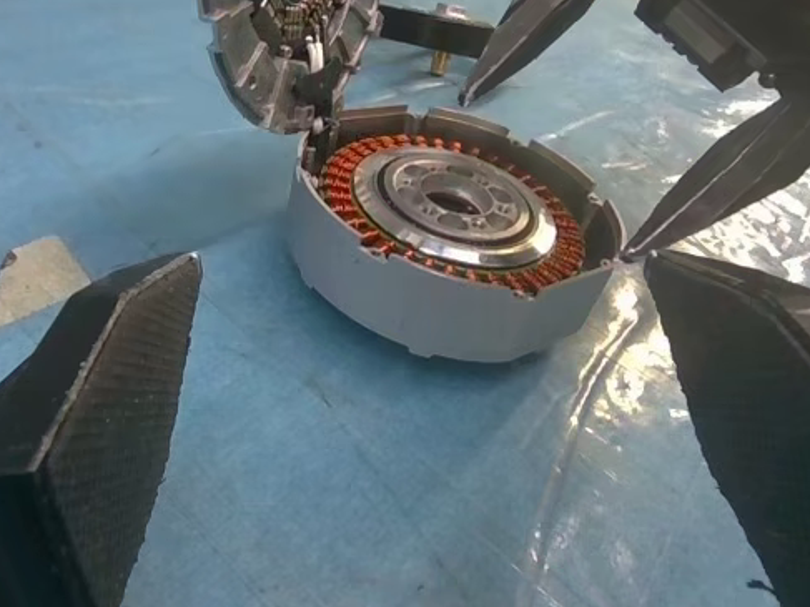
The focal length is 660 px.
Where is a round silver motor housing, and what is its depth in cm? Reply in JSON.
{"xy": [426, 310], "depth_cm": 15.1}
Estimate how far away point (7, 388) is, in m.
0.065
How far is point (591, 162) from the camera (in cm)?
29.0
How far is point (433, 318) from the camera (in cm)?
15.2
